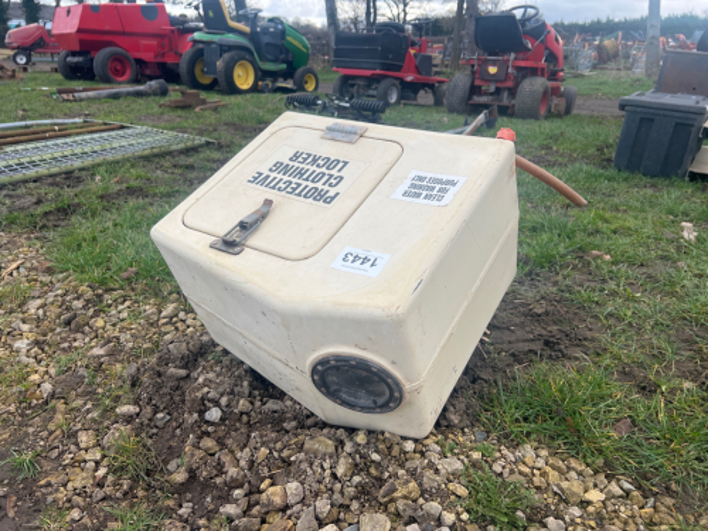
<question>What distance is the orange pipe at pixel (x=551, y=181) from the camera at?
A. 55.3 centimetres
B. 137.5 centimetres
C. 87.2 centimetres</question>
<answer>B</answer>
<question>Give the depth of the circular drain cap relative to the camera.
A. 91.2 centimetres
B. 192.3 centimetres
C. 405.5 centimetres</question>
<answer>A</answer>
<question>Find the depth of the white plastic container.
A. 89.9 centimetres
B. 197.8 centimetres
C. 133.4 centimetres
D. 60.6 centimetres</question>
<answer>A</answer>
